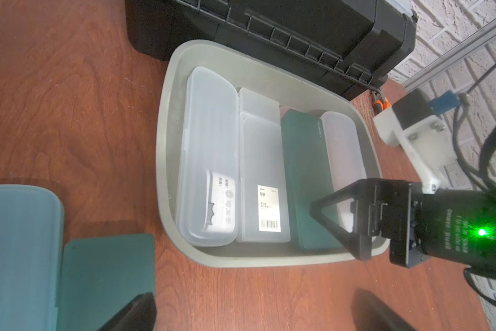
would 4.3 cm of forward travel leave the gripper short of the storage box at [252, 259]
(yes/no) Yes.
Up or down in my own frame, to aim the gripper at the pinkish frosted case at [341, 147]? Shift down.
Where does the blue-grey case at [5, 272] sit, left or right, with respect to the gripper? Left, no doubt.
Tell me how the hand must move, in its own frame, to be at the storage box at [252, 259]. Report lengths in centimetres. The fingertips will meet the storage box at [252, 259] after a gripper-frame move of 0.3 cm left, 7.2 cm down and 9.0 cm forward.
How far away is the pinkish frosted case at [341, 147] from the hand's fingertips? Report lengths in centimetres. My estimate: 31.2 cm.
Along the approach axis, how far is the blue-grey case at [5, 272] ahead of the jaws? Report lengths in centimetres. 5.2 cm.
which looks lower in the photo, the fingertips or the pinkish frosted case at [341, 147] The fingertips are lower in the photo.
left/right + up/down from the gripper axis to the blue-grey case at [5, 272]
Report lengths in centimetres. The gripper should go 19.1 cm left and 4.4 cm down.
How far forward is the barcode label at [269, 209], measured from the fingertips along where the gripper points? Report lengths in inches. Close to 6.6 in.
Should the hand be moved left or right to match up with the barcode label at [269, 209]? Right, as far as I can tell.
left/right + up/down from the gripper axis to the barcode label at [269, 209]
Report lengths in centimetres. The in-plane displacement from the gripper axis to the barcode label at [269, 209] amounts to 1.7 cm right and 7.1 cm down.
